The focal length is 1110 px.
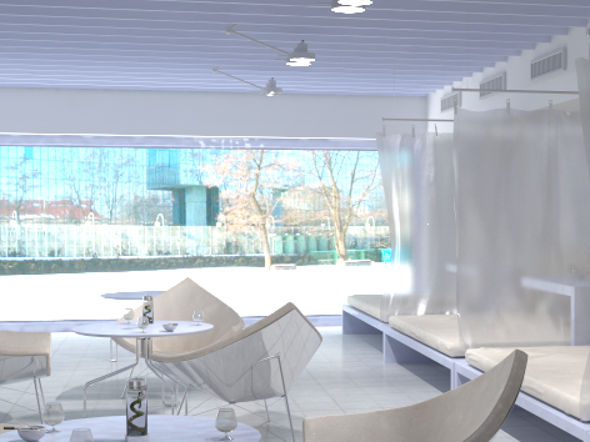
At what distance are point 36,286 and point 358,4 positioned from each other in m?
8.51

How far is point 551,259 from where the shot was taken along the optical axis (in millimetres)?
6821

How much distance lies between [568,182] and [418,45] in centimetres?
193

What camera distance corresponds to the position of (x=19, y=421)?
6.64 m

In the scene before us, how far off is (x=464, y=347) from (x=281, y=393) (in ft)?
4.17

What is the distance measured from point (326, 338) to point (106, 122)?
313 centimetres

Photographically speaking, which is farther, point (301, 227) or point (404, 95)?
point (301, 227)

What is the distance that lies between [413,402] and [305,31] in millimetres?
2662

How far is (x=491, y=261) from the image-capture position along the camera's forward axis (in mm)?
6762

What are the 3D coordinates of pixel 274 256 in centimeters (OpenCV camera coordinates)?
(-24, 43, 1342)

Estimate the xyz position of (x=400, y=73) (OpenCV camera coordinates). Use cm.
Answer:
(95, -133, 997)

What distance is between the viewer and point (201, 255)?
1332 centimetres

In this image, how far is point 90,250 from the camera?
43.2ft

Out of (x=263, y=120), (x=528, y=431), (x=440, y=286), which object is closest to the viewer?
(x=528, y=431)

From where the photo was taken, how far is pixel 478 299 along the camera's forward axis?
266 inches

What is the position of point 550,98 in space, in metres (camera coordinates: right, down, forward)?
(1.86, -0.90, 7.96)

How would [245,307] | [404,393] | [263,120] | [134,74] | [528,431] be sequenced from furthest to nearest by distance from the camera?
[245,307] → [263,120] → [134,74] → [404,393] → [528,431]

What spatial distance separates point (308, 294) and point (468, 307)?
680 cm

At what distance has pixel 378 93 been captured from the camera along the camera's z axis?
1172 cm

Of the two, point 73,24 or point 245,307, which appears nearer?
point 73,24

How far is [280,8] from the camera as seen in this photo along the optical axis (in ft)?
23.1

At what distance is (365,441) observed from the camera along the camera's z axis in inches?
157
